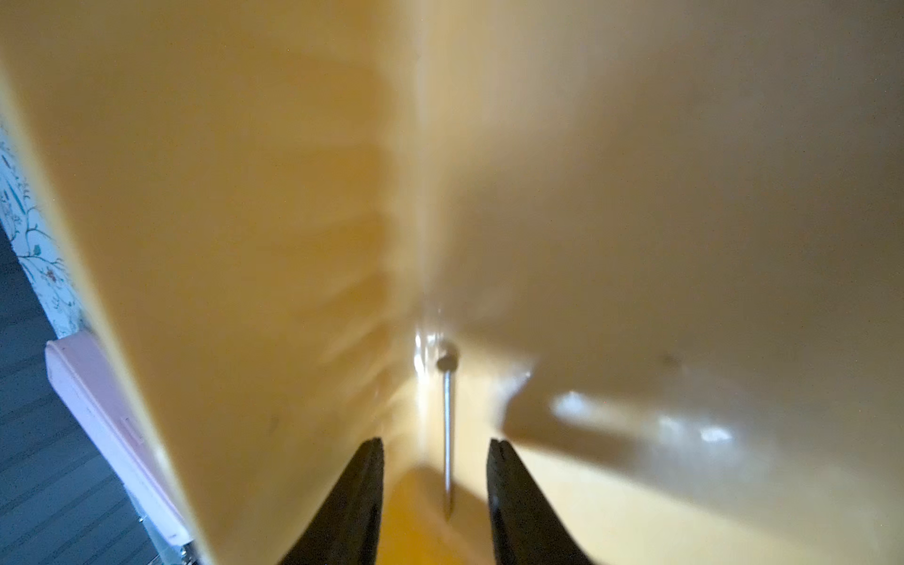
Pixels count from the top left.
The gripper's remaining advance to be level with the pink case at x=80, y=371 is 5.4in.
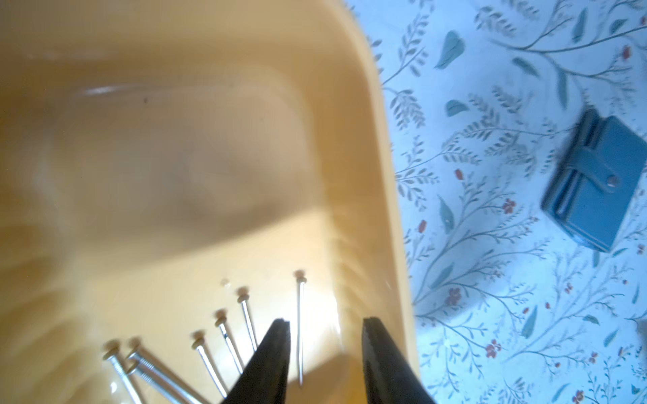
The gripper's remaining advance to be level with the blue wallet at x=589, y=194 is 4.9in.
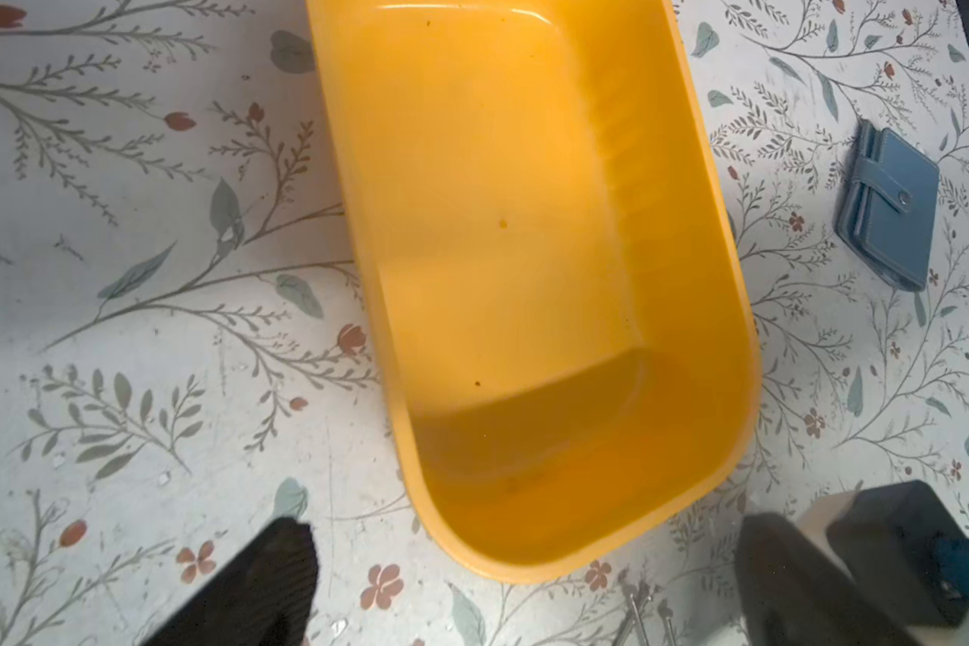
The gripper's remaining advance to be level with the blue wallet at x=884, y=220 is 11.2in.
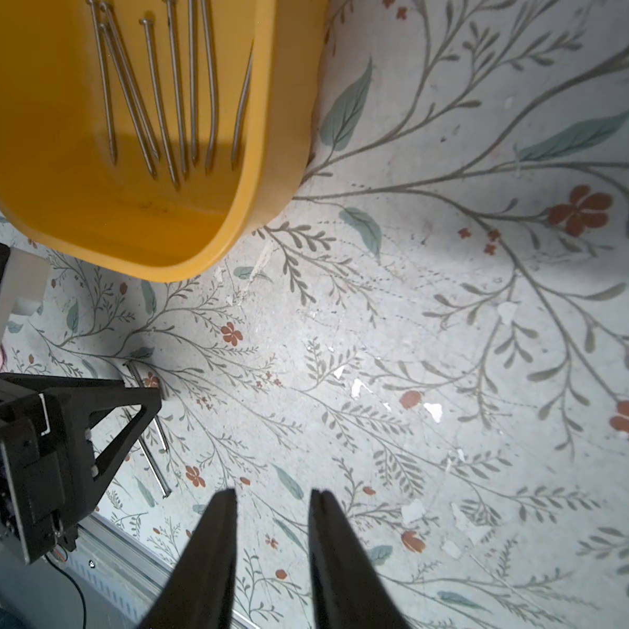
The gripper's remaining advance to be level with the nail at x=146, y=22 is 5.8in.
